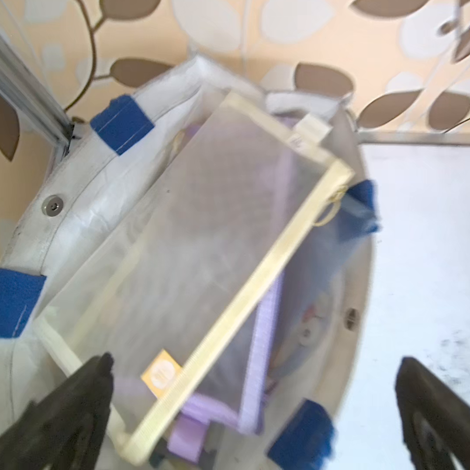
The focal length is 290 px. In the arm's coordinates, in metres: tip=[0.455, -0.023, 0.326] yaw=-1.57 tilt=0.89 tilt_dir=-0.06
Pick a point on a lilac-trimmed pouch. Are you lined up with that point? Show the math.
Lilac-trimmed pouch: pixel (260, 345)
Spot straight below the gripper: (242, 360)
Offset right in the image ~ 0.012 m
Offset up in the image ~ 0.008 m
Image right, in the arm's axes = (cos(yaw), sin(yaw)) = (cos(-1.57), sin(-1.57)) = (0.001, -1.000)
Image up, in the arm's axes = (-sin(yaw), cos(yaw)) = (1.000, 0.001)
Move = offset right * image right + offset up * image up = 0.012 * (0.001, -1.000) + 0.008 * (1.000, 0.001) = (0.008, -0.012) m
New position = tip + move = (0.455, -0.023) + (0.008, -0.012) = (0.463, -0.035) m
Distance to move = sqrt(0.008**2 + (-0.012)**2) = 0.014 m
Lined up (within 0.02 m)? 0.014 < 0.02, so yes
